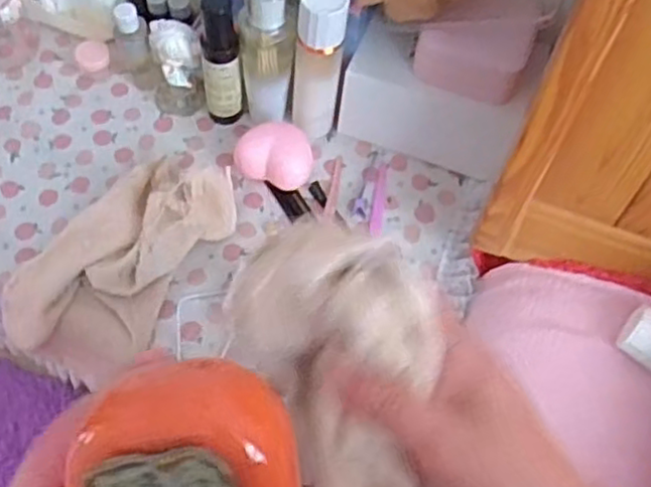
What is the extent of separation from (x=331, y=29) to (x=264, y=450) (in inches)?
17.44

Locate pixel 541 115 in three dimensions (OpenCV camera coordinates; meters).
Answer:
(0.156, -0.093, 0.514)

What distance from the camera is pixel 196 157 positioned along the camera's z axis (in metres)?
0.715

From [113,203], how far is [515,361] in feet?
1.246

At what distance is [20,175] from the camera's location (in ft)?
2.269

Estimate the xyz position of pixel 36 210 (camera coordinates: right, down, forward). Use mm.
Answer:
(-281, -32, 676)

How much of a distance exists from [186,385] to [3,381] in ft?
3.159

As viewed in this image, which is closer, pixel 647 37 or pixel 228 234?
pixel 647 37

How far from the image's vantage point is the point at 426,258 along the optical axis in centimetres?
68.0

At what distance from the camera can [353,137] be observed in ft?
2.424

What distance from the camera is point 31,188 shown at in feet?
2.257

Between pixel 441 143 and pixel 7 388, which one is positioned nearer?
pixel 441 143

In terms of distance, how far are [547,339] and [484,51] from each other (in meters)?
0.255

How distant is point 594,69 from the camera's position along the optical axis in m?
0.478

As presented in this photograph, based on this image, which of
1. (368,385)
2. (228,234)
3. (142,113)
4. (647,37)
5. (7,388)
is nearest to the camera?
(368,385)

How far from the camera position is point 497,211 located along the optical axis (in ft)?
1.950

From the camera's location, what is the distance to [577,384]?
583mm

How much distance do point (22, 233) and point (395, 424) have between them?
0.487 m

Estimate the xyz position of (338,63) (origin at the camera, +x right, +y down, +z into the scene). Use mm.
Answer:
(12, -169, 658)

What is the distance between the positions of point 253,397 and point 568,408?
0.415m

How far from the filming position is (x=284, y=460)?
0.238 m

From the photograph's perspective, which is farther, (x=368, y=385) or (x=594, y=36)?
(x=594, y=36)

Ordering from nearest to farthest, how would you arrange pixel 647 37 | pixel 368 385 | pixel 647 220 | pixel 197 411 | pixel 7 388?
pixel 197 411 < pixel 368 385 < pixel 647 37 < pixel 647 220 < pixel 7 388
